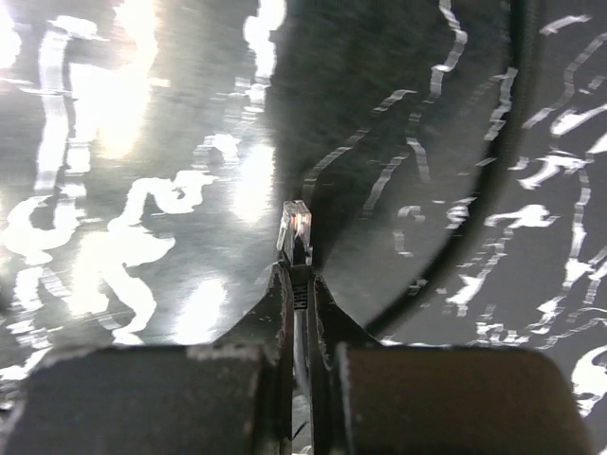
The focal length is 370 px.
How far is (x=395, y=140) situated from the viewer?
12.7 cm

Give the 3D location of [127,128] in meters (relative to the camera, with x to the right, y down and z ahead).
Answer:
(-0.064, -0.037, 0.131)

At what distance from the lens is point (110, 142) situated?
0.439 feet

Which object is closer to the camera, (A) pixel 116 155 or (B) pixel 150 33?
(B) pixel 150 33

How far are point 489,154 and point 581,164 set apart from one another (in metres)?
0.032

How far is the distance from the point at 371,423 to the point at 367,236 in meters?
0.105

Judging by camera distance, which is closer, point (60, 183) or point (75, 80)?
point (75, 80)

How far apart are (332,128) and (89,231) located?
10.9 centimetres

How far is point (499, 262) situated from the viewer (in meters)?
0.148

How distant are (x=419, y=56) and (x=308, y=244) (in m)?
0.076

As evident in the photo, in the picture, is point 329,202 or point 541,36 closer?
point 541,36

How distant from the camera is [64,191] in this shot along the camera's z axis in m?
0.145

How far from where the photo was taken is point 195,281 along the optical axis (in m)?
0.164

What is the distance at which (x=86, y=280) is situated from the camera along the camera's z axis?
0.552 feet

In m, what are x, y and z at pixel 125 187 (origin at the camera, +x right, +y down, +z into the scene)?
(-0.070, -0.017, 0.143)

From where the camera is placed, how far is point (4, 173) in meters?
0.143

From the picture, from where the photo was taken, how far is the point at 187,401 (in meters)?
0.033
